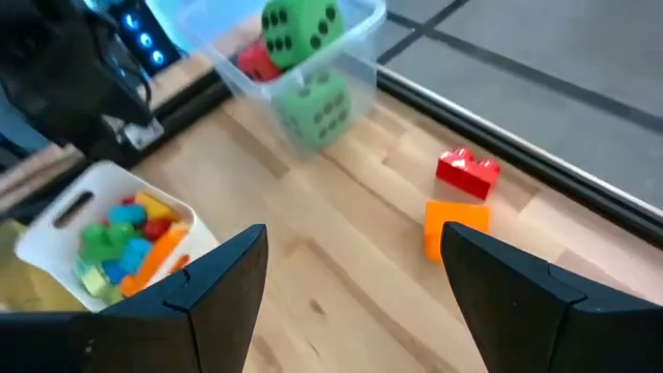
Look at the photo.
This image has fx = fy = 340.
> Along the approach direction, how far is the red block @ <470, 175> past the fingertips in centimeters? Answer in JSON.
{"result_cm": 25.6}
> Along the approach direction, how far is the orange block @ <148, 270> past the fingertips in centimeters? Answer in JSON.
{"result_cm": 19.1}
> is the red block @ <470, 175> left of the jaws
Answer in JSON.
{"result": false}
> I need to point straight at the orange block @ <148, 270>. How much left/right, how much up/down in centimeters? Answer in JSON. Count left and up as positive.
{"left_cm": 19.5, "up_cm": -14.6}
